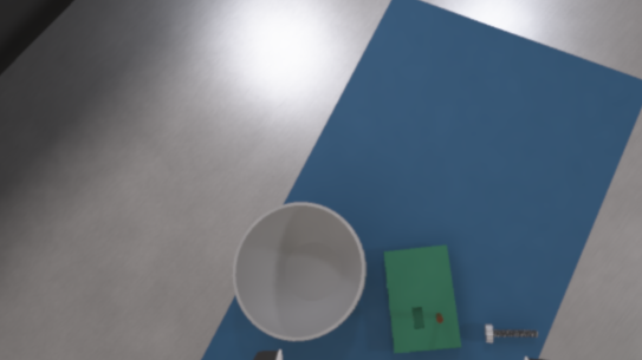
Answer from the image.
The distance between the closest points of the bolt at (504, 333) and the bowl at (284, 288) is 10 cm.
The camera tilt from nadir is 18°.
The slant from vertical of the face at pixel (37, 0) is 0°.
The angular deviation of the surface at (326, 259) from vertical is 90°.
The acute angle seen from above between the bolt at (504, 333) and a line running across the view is 1°.
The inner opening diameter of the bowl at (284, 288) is 10 cm.
